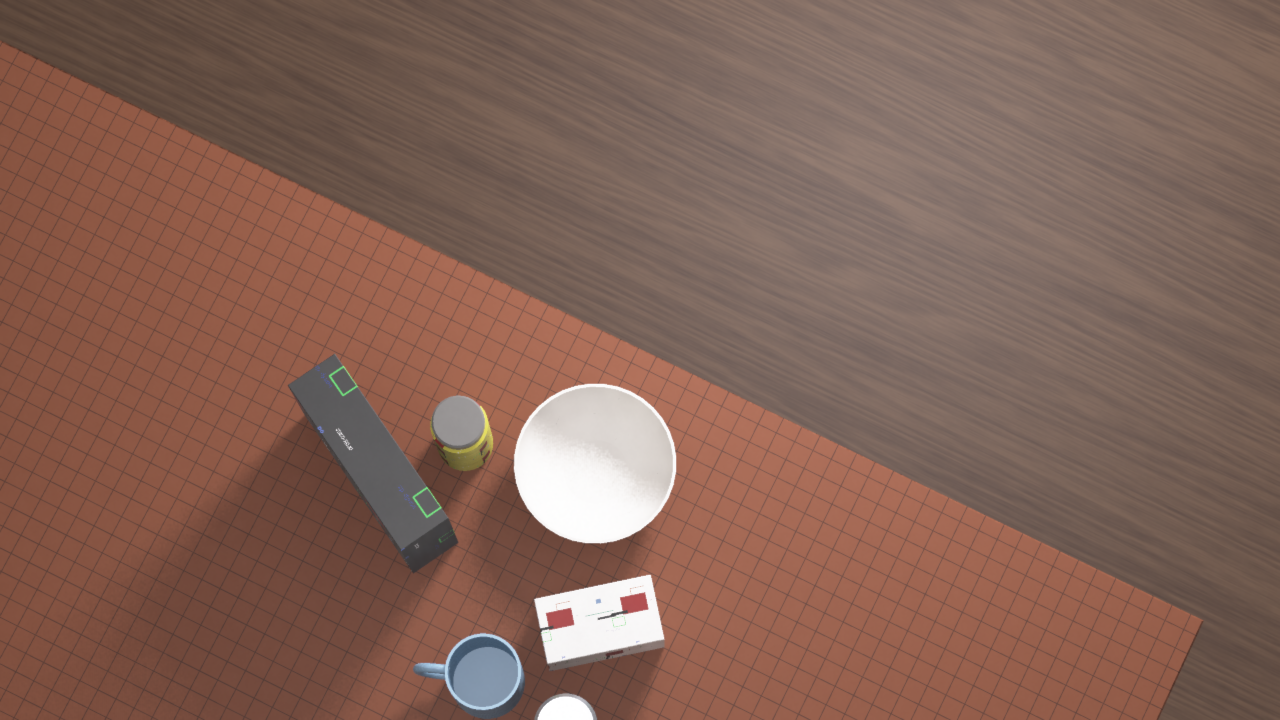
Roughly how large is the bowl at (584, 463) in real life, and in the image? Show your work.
Actual size ≈ 17.3 cm
Edge pixels: (514, 463), (675, 463)
Apparent size = 675 − 514 = 161 px
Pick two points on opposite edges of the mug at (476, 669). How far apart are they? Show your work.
Actual size ≈ 8.5 cm
Edge pixels: (455, 698), (501, 638)
Apparent size = √((501 − 455)² + (698 − 638)²) = 76 px
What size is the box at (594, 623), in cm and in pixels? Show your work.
Actual size ≈ 12.4 cm
Edge pixels: (542, 635), (657, 610)
Apparent size = √((657 − 542)² + (635 − 610)²) = 118 px
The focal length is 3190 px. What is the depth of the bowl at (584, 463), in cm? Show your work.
Depth = focal length × actual size ÷ apparent size = 3190 × 17.3 ÷ 161 = 342.8 cm
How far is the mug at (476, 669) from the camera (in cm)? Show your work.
Depth = focal length × actual size ÷ apparent size = 3190 × 8.5 ÷ 76 = 356.8 cm
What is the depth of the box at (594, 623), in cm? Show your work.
Depth = focal length × actual size ÷ apparent size = 3190 × 12.4 ÷ 118 = 335.2 cm
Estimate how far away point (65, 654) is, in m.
3.422
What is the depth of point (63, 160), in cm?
353.7
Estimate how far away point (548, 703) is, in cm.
328.4
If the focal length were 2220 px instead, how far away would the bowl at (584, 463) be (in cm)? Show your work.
Depth = focal length × actual size ÷ apparent size = 2220 × 17.3 ÷ 161 = 238.5 cm
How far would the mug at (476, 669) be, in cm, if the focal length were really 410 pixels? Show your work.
Depth = focal length × actual size ÷ apparent size = 410 × 8.5 ÷ 76 = 45.9 cm
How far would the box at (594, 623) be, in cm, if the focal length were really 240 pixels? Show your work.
Depth = focal length × actual size ÷ apparent size = 240 × 12.4 ÷ 118 = 25.2 cm
